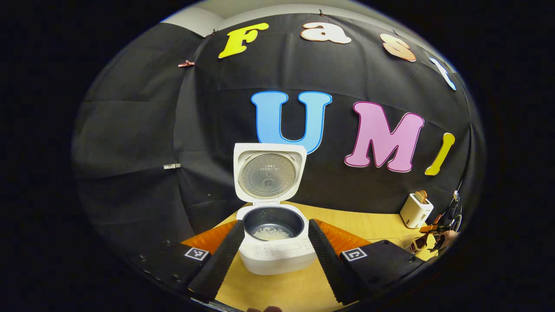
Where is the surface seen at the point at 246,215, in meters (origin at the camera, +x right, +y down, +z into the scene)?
(-0.104, 0.220, 0.437)

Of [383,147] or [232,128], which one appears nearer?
[383,147]

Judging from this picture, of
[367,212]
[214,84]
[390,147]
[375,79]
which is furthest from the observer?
[367,212]

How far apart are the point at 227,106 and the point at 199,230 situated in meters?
0.977

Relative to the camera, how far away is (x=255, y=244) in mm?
264

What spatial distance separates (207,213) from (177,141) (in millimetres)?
573

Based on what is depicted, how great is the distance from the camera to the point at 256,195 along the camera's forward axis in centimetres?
50.7

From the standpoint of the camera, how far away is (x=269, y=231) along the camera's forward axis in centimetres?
48.8

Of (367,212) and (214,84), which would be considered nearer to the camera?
(214,84)

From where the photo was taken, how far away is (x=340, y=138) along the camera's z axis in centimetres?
51.8

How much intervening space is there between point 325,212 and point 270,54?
97.6cm

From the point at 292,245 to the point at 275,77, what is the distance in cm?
66.2

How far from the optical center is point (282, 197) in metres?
0.536

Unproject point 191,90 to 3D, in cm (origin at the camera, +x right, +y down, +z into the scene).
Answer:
(-50.2, -45.5, 60.7)

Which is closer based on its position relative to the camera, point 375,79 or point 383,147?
point 375,79

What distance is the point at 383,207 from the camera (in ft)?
1.934

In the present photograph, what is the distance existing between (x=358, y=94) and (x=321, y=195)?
0.577 meters

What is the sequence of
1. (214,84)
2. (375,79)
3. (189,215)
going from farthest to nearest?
(189,215), (214,84), (375,79)

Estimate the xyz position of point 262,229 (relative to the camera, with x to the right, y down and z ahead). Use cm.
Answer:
(-5.9, 32.3, 49.7)

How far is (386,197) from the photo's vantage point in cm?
55.8

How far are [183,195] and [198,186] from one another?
13.5 cm

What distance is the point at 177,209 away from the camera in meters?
0.685

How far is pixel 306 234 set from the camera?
357 millimetres
